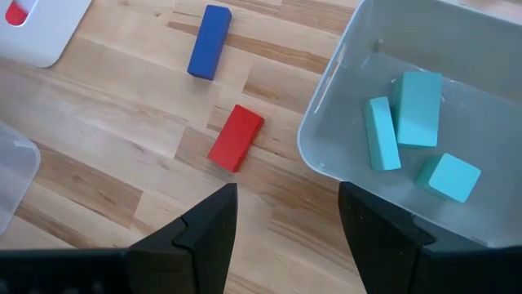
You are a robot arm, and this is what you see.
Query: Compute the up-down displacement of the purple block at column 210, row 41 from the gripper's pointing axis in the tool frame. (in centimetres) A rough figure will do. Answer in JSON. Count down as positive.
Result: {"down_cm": -6}
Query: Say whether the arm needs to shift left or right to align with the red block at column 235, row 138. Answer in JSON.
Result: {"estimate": "left"}
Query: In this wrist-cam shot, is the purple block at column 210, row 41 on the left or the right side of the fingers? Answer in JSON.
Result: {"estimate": "left"}
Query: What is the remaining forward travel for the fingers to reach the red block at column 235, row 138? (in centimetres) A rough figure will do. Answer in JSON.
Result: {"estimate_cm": 15}
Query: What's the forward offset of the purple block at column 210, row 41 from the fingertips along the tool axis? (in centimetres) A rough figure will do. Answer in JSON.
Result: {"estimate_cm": 20}
